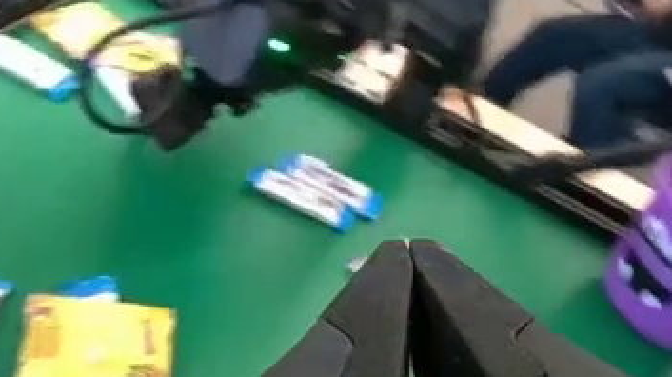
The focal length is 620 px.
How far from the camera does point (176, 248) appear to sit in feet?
1.481

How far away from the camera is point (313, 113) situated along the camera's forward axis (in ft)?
2.101

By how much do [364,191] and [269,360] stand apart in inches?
8.07

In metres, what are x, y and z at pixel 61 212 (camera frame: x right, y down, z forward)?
(-0.192, 0.016, 0.438)

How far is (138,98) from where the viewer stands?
1.387 feet

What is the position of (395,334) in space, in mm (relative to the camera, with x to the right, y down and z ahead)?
(7, 16, 71)

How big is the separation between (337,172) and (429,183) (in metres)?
0.103

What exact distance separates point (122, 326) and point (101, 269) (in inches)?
2.32

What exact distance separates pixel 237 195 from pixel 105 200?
104 millimetres

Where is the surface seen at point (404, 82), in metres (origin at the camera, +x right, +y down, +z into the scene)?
(0.074, -0.114, 0.656)

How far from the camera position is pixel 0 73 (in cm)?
51.3

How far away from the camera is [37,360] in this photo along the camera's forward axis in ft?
1.128

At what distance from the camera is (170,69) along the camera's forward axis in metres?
0.427

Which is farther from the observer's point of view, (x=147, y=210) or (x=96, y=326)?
(x=147, y=210)

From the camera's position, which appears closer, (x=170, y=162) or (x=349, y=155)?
(x=170, y=162)

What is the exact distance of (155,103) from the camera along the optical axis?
41.8 cm

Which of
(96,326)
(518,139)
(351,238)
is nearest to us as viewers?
(96,326)

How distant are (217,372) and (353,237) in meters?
0.179

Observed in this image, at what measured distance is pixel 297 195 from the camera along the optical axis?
0.536 metres

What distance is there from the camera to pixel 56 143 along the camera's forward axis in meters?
0.481

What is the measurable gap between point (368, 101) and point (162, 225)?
0.291 meters

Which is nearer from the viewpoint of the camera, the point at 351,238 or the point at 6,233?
the point at 6,233

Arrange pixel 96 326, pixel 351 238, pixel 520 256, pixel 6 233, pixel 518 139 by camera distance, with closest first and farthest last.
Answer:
pixel 96 326
pixel 6 233
pixel 351 238
pixel 520 256
pixel 518 139
